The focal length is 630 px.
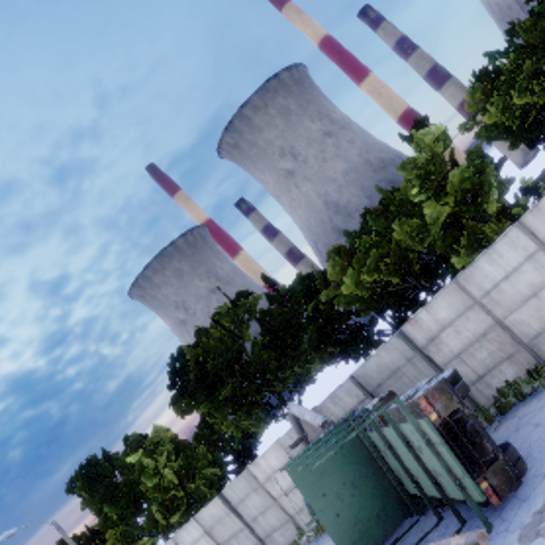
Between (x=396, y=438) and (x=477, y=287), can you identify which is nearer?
(x=396, y=438)

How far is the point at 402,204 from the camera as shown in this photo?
2382 cm

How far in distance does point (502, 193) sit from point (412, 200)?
2893 millimetres

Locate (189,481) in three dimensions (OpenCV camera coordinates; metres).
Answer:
(-4.37, 11.36, 36.80)

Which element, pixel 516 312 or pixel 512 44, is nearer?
pixel 516 312

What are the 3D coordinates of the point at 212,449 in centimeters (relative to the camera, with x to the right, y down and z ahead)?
(-355, 1113, 4219)

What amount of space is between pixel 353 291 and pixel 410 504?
7528mm

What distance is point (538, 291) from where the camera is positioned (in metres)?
17.2

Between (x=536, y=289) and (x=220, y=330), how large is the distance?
1797 cm

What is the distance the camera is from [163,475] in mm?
34754

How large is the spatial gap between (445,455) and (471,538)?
166cm

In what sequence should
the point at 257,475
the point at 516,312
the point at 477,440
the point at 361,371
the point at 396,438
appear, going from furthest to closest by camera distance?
the point at 257,475, the point at 361,371, the point at 516,312, the point at 396,438, the point at 477,440

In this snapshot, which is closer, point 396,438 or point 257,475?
point 396,438

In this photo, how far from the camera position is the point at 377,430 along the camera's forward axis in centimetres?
1685

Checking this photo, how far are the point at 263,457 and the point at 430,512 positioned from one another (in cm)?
1116

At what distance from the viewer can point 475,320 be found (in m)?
18.8

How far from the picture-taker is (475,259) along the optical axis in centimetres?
1787

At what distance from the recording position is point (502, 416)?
18381 millimetres

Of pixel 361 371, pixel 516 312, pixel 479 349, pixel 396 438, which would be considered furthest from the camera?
pixel 361 371

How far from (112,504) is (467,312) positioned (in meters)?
28.3

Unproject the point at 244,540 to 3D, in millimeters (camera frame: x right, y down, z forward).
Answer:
(-1098, 12263, 30897)

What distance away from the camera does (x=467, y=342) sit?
1932 centimetres

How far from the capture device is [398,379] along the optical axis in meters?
21.4
